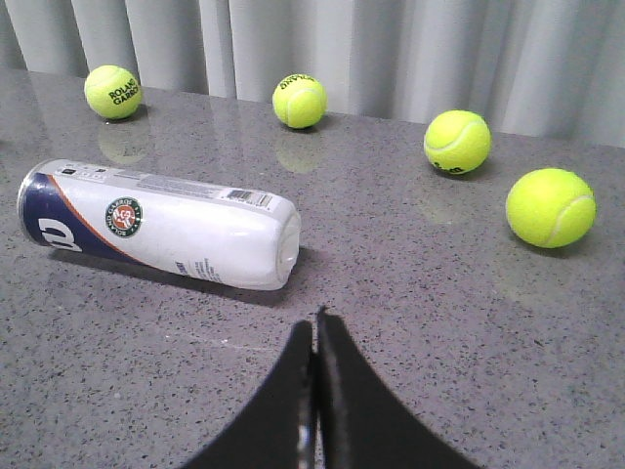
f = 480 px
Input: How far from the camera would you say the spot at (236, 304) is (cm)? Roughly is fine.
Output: 36 cm.
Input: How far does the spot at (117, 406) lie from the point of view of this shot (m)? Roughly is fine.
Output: 0.29 m.
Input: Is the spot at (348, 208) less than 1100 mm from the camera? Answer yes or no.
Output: Yes.
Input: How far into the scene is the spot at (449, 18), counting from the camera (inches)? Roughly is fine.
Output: 23 in.
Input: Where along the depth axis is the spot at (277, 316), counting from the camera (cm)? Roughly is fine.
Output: 35 cm.
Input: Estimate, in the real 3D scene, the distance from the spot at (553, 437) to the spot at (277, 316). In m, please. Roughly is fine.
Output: 0.18 m.
